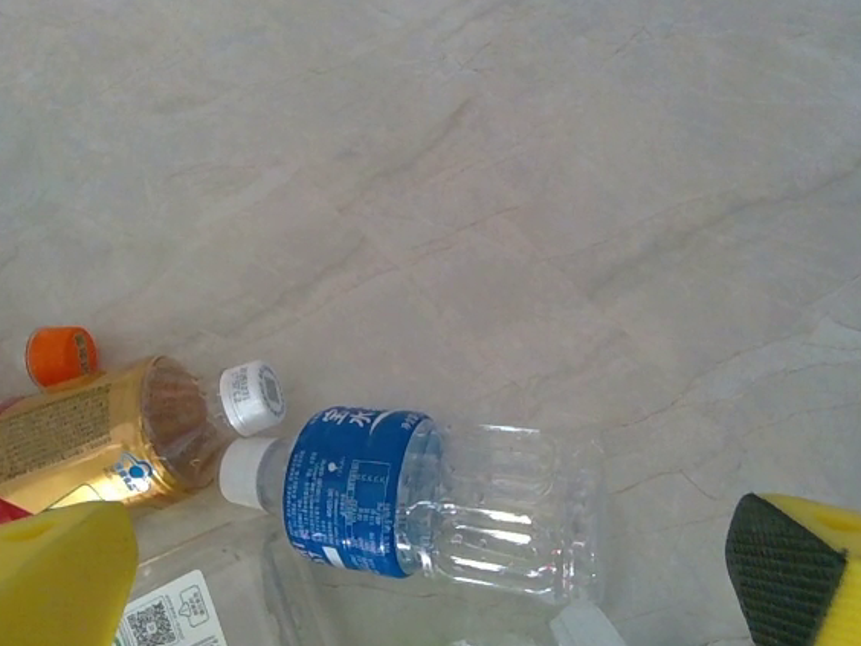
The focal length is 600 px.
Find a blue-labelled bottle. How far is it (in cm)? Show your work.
Position in the image: (390, 492)
Edge pixels: (403, 577), (428, 415)
Size in the image = sqrt((428 - 403)**2 + (577 - 415)**2) = 164 px
True size ~ 6.1 cm
Depth = focal length * true size / size in the image = 600 * 6.1 / 164 = 22.3 cm
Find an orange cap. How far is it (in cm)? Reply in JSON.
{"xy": [60, 353], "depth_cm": 29.4}
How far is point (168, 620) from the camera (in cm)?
22.7
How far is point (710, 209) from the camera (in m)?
0.288
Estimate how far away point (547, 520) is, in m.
0.204
